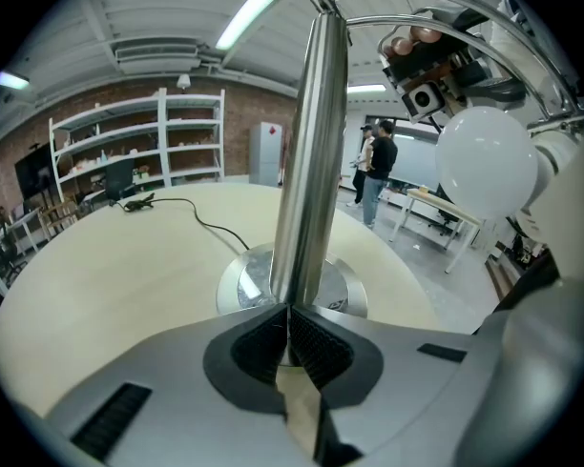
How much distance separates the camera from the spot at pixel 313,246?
Roughly 9.6 centimetres.
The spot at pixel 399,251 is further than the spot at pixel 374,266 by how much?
Roughly 142.5 centimetres.
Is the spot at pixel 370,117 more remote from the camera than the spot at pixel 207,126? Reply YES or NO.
YES.
